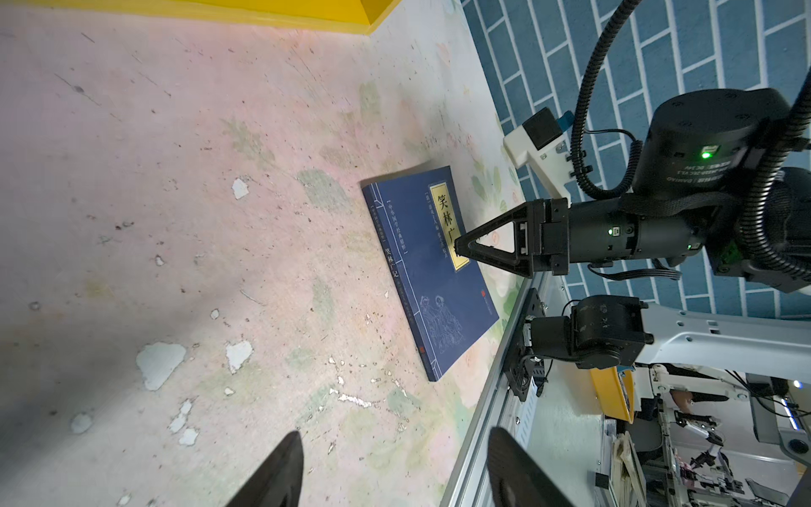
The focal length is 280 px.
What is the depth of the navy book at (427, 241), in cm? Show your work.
Real span ≈ 18.7 cm
Edges: (404, 175), (465, 350)
Apparent span = sqrt((465 - 404)^2 + (350 - 175)^2) = 185 px
Depth = focal length * real span / apparent span = 280 * 18.7 / 185 = 28.3 cm
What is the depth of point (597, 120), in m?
0.53
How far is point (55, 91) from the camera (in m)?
0.13
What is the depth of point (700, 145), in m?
0.18
